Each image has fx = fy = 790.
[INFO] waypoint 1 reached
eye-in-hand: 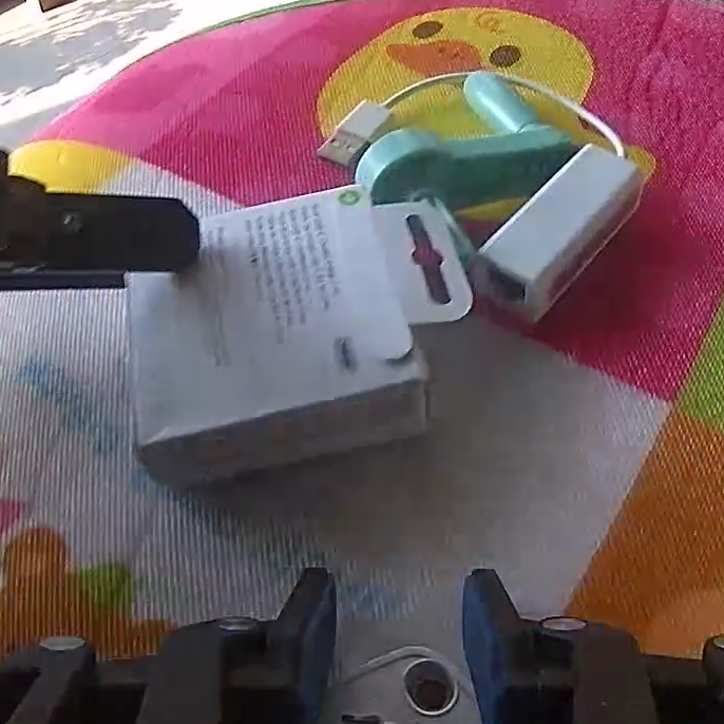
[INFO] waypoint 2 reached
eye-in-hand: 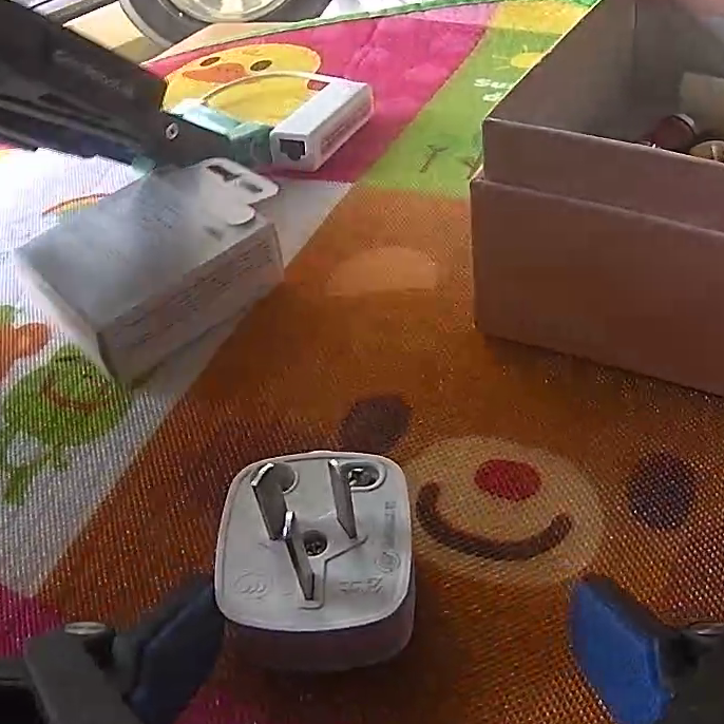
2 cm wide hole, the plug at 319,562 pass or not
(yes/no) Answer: No.
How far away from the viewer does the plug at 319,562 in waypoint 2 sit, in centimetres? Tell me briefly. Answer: Maybe 13.9 cm.
